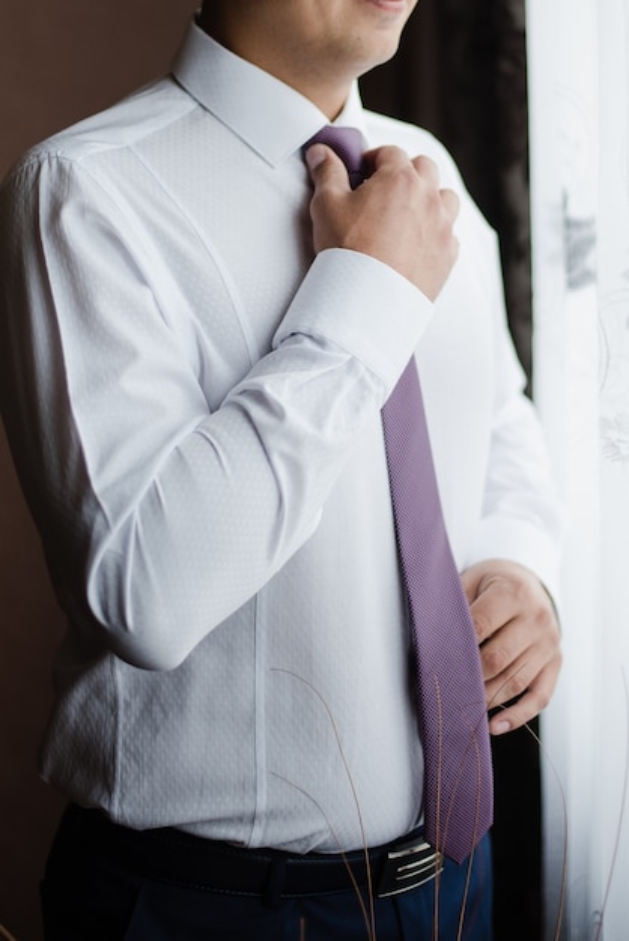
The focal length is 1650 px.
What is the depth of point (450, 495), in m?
1.275
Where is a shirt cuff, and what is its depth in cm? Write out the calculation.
Location: (360, 311)
Edges: (301, 283), (419, 338)
Span in pixels = sqrt((419 - 301)^2 + (338 - 283)^2) = 130 px
True span ≈ 8.6 cm
Distance = focal length * true span / span in pixels = 1650 * 8.6 / 130 = 109.2 cm
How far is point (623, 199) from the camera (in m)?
1.273
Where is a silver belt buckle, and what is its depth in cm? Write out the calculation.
Location: (410, 868)
Edges: (378, 887), (437, 851)
Span in pixels = sqrt((437 - 378)^2 + (887 - 851)^2) = 69 px
True span ≈ 5.0 cm
Distance = focal length * true span / span in pixels = 1650 * 5.0 / 69 = 119.6 cm
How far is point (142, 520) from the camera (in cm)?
105.2
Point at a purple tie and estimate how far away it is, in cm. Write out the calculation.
Location: (434, 608)
Edges: (355, 133), (470, 848)
Span in pixels = sqrt((470 - 355)^2 + (848 - 133)^2) = 724 px
True span ≈ 51.8 cm
Distance = focal length * true span / span in pixels = 1650 * 51.8 / 724 = 118.1 cm
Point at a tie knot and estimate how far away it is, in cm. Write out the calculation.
Location: (343, 149)
Edges: (325, 127), (364, 176)
Span in pixels = sqrt((364 - 325)^2 + (176 - 127)^2) = 63 px
True span ≈ 4.7 cm
Distance = focal length * true span / span in pixels = 1650 * 4.7 / 63 = 123.1 cm
